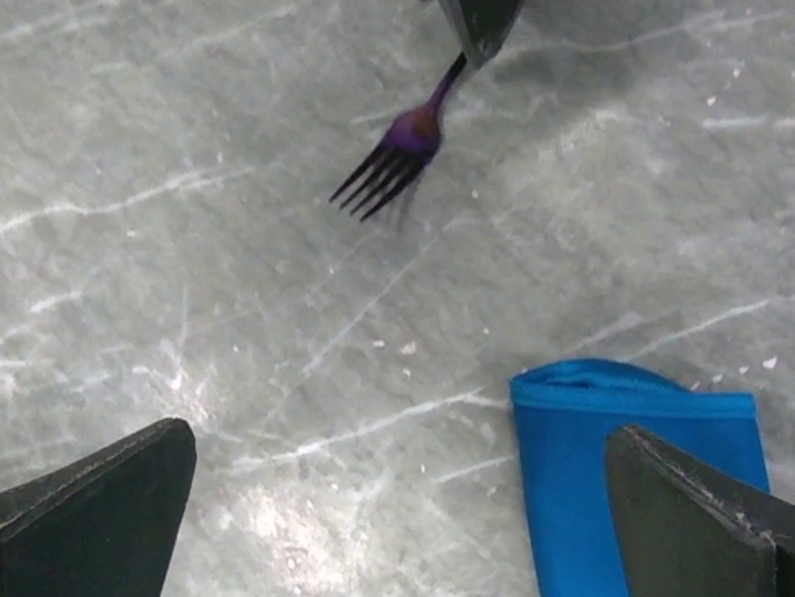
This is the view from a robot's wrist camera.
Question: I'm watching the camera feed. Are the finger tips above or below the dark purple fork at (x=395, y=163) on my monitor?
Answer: Below.

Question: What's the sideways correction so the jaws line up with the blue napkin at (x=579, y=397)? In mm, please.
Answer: Right: 63 mm.

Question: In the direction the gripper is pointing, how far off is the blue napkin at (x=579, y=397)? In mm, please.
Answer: 77 mm.

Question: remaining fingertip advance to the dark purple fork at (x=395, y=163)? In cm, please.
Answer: 18.1 cm.

